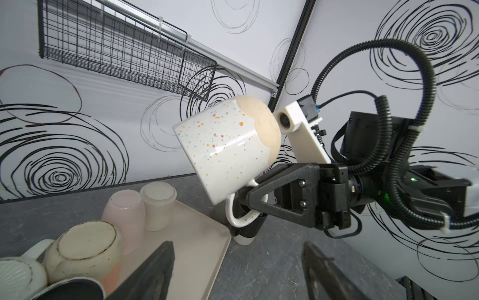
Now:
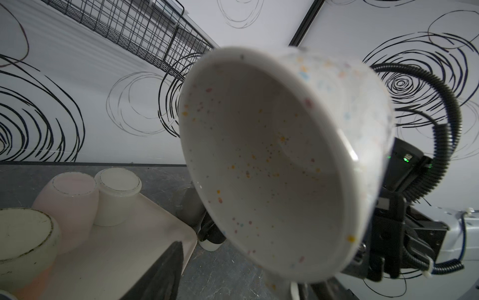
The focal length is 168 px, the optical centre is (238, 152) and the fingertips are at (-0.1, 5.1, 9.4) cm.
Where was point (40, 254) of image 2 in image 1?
[111, 252]
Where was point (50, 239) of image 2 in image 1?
[115, 241]
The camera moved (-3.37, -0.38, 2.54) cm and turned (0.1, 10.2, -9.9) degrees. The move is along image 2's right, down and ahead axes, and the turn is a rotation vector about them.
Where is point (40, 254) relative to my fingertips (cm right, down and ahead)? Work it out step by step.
Match in image 1: (111, 252)
Lens distortion: small, but non-square pixels can throw off triangulation
Depth by eye ≈ 18.7 cm
Right of the camera ≈ -22.1 cm
Down from the camera ≈ 10.6 cm
Offset = (right, down, depth) - fingertips = (-22.1, 10.6, 18.7) - (-0.1, 5.1, 9.4) = (-22.0, 5.5, 9.3) cm
Would closing now pinch that exact spot? no
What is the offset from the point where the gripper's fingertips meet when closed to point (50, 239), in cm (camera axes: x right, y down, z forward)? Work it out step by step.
Match in image 1: (115, 241)
Lens distortion: small, but non-square pixels can throw off triangulation
Depth by eye ≈ 19.8 cm
Right of the camera ≈ -22.2 cm
Down from the camera ≈ 9.5 cm
Offset = (right, down, depth) - fingertips = (-22.2, 9.5, 19.8) - (-0.1, 5.1, 9.4) = (-22.1, 4.4, 10.4) cm
Would closing now pinch that exact spot? no
